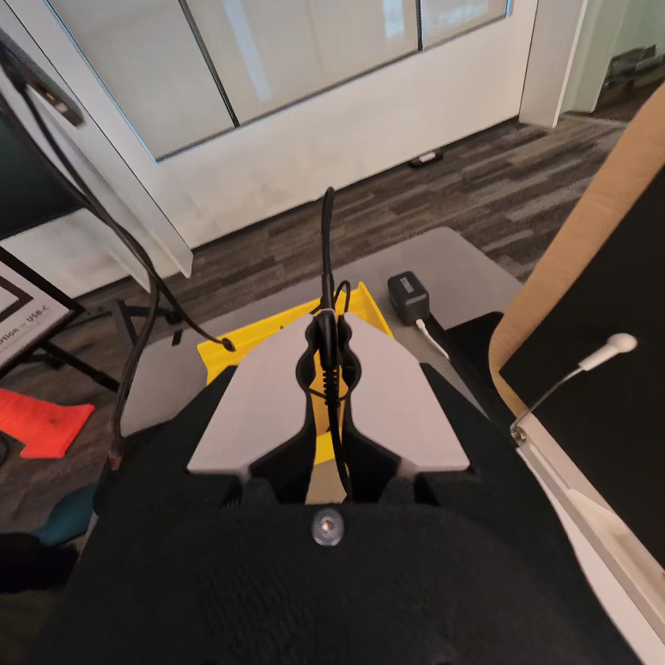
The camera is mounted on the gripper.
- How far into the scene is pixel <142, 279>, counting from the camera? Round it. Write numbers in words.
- two hundred thirty-six centimetres
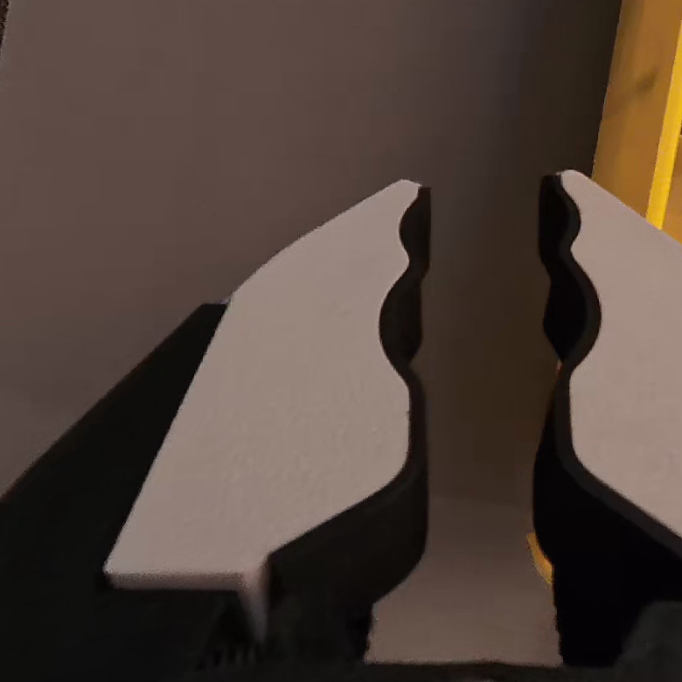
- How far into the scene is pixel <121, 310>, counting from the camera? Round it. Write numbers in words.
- twenty-seven centimetres
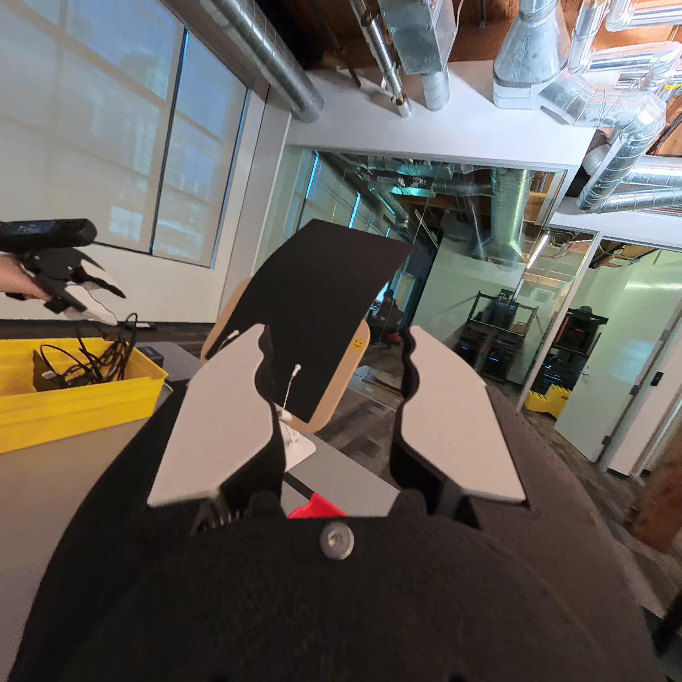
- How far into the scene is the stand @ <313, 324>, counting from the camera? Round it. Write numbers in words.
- fifty-six centimetres
